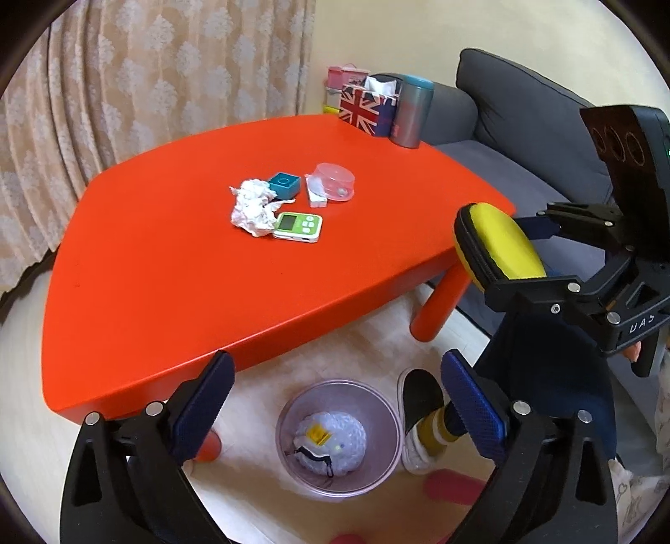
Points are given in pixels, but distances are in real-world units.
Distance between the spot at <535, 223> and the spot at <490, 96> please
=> about 98.8 centimeters
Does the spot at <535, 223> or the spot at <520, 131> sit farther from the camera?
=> the spot at <520, 131>
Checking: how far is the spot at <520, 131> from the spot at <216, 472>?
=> about 145.2 centimeters
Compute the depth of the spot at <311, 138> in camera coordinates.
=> about 44.5 centimeters
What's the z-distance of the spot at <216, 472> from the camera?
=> about 43.3 centimeters
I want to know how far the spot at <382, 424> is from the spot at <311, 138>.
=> about 57.3 centimeters
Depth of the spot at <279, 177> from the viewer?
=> about 29.5 centimeters
